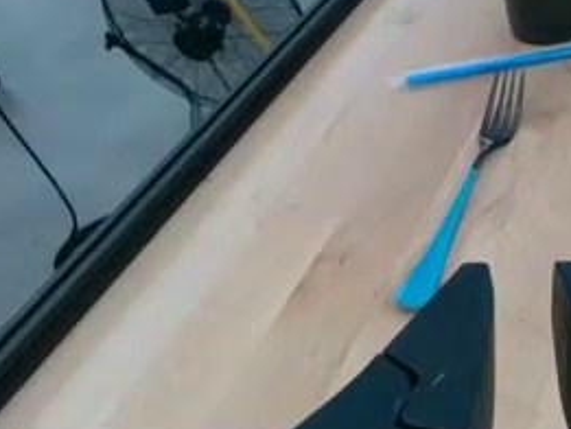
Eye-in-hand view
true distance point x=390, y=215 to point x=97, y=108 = 2182 millimeters
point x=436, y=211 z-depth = 388 millimeters
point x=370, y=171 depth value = 431 millimeters
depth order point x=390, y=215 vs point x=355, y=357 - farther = point x=390, y=215
